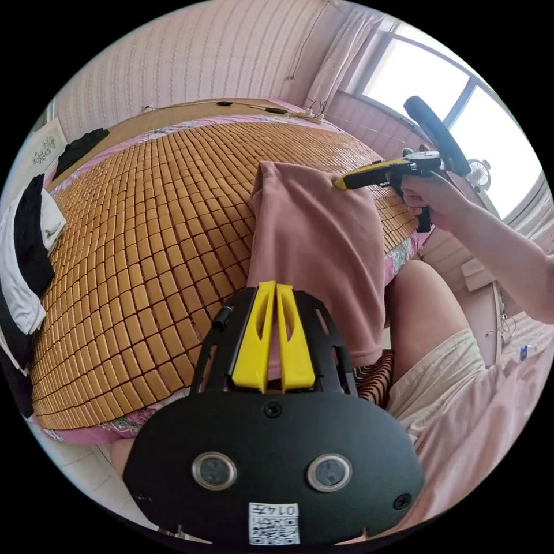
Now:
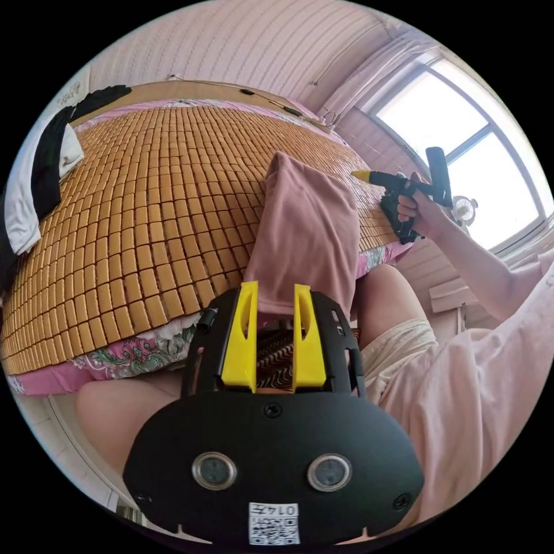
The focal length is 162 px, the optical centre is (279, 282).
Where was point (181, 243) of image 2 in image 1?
[167, 305]
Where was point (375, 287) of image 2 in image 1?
[406, 294]
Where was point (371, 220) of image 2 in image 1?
[389, 210]
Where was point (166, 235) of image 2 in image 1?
[151, 299]
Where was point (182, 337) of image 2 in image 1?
hidden
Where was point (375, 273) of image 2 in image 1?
[404, 275]
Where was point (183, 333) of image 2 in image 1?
hidden
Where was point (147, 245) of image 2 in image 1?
[135, 314]
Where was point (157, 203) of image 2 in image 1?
[137, 263]
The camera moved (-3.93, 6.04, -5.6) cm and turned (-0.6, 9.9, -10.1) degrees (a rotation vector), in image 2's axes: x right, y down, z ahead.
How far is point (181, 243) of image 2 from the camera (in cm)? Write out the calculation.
In image 1: (167, 305)
Lens distortion: too large to triangulate
Depth ≈ 22.2 cm
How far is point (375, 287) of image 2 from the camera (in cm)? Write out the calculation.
In image 1: (406, 294)
Lens distortion: too large to triangulate
Depth ≈ 41.7 cm
